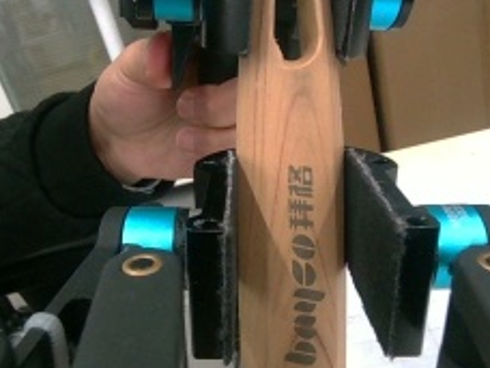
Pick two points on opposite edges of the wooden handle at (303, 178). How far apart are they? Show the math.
Real span ≈ 2.0 cm
Edge pixels: (240, 180), (341, 178)
Span in the image = √((341 - 240)² + (180 - 178)²) = 101 px
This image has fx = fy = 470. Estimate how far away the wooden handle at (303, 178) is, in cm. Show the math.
Distance from the camera = focal length · real span / span in the image = 470 · 2.0 / 101 = 9.3 cm
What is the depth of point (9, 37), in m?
2.538
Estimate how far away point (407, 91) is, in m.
1.701
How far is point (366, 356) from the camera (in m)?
0.288
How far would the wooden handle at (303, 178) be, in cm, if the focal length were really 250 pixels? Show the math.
Distance from the camera = focal length · real span / span in the image = 250 · 2.0 / 101 = 5.0 cm
